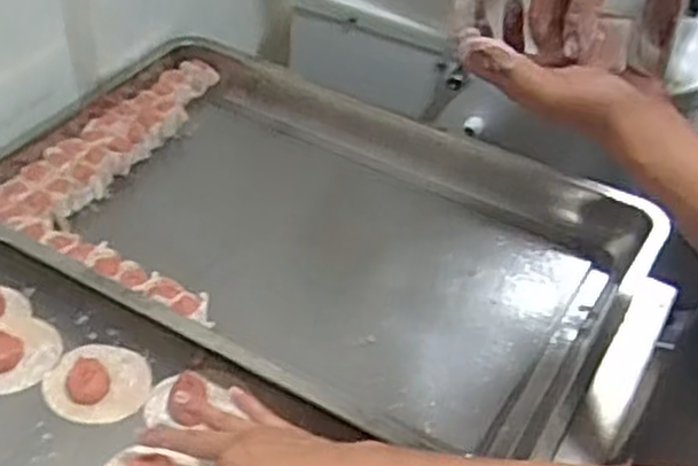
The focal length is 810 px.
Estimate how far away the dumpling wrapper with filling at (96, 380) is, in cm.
67.3
